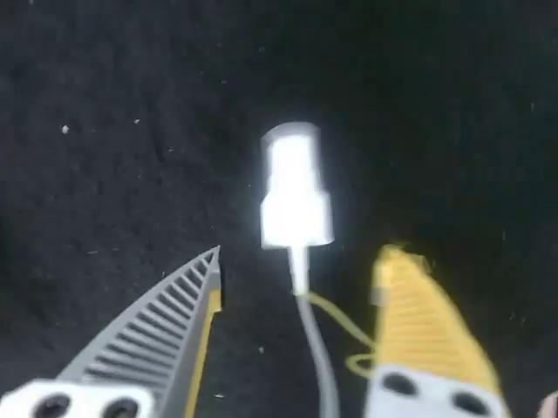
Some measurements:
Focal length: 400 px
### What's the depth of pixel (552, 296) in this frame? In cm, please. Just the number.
17.1

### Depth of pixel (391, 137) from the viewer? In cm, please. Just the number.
16.2

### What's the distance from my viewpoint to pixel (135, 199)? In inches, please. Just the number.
6.5

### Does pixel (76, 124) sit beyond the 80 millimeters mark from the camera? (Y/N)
Y

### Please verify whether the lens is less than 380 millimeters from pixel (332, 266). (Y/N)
Y

